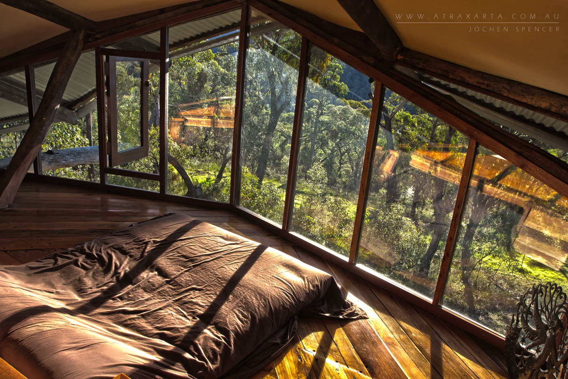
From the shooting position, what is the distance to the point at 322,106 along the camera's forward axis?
3.76 m

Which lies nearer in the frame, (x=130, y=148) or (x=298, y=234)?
(x=298, y=234)

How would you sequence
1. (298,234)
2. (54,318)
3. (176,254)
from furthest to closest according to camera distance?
(298,234) > (176,254) > (54,318)

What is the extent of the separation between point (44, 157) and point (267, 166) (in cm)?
368

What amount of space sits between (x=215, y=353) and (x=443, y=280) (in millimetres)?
1978

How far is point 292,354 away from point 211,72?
146 inches

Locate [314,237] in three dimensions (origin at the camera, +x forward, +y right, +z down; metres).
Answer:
(4.03, 0.34, 0.54)

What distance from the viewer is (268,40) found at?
4230mm

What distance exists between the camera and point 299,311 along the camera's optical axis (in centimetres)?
276

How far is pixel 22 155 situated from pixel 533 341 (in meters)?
5.55

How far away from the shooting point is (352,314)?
2891 mm

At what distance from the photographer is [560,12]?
1.33 meters

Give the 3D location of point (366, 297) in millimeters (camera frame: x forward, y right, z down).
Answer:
(3227, 749, 980)

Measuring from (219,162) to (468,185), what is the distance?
3.20 m

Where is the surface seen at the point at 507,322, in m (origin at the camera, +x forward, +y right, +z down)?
(2.65, 1.67, 1.00)

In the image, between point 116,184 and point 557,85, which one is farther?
point 116,184

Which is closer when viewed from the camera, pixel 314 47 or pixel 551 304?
pixel 551 304

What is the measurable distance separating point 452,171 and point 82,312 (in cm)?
287

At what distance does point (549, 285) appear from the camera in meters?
2.25

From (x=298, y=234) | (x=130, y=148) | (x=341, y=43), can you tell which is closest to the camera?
(x=341, y=43)

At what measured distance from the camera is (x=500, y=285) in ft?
8.72

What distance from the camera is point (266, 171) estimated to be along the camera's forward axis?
4449mm

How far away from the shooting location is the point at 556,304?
228cm
